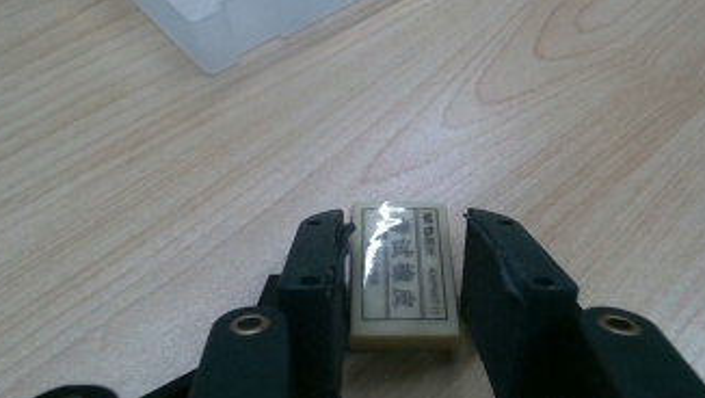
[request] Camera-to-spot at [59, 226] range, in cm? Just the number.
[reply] 12.3
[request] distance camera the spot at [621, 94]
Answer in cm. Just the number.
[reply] 14.7
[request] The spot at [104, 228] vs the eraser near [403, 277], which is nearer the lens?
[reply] eraser near [403, 277]
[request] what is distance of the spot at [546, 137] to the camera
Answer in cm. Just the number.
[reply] 13.8
